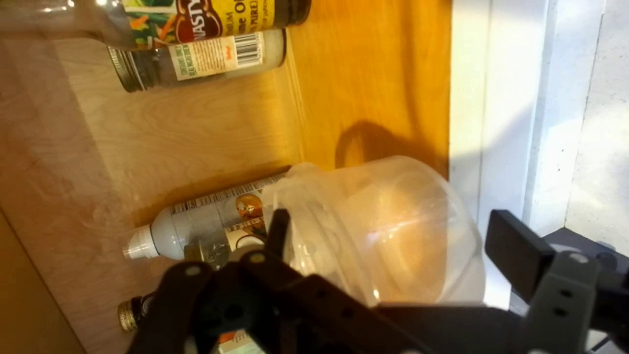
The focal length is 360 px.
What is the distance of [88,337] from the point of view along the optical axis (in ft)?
1.38

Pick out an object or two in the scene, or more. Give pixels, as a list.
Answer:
- clear bowl (411, 221)

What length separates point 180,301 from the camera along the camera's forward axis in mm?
94

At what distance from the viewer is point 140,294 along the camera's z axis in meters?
0.43

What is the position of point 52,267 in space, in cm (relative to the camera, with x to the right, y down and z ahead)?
(-27.6, 9.3, 37.7)

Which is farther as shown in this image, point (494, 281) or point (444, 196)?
point (494, 281)

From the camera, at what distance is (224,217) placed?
1.190ft

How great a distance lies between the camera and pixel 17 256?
34.5 cm

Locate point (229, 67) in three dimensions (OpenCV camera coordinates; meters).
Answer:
(-0.075, -0.095, 0.308)

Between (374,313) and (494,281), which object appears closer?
(374,313)

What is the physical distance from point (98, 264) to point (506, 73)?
42.4cm

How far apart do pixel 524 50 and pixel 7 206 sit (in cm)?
43.4

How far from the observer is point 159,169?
1.262 feet

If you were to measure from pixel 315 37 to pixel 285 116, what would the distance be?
144 mm

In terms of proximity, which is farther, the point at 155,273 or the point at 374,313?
the point at 155,273

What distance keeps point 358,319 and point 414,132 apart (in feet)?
0.41

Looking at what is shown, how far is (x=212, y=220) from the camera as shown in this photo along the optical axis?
36.0 cm

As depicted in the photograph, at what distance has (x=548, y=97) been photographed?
603 millimetres
